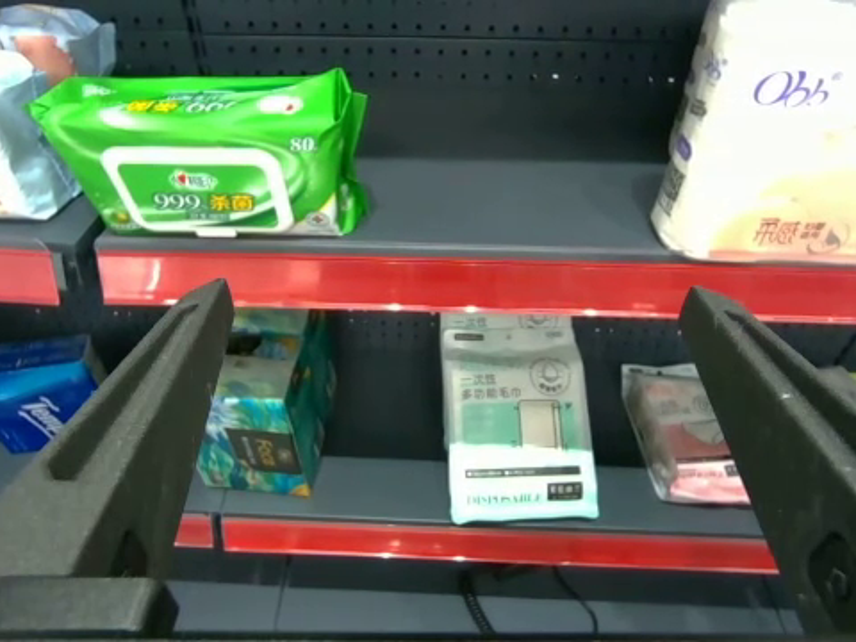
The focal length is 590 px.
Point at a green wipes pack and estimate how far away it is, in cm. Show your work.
Location: (213, 157)
Opposite edges: (62, 156), (354, 152)
Apparent span = √((354 − 62)² + (156 − 152)²) = 292 px
True span ≈ 18.3 cm
Distance from the camera = focal length × true span / apparent span = 590 × 18.3 / 292 = 37.0 cm
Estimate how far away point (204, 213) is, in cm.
40.0
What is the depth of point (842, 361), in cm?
85.8
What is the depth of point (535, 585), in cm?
97.6
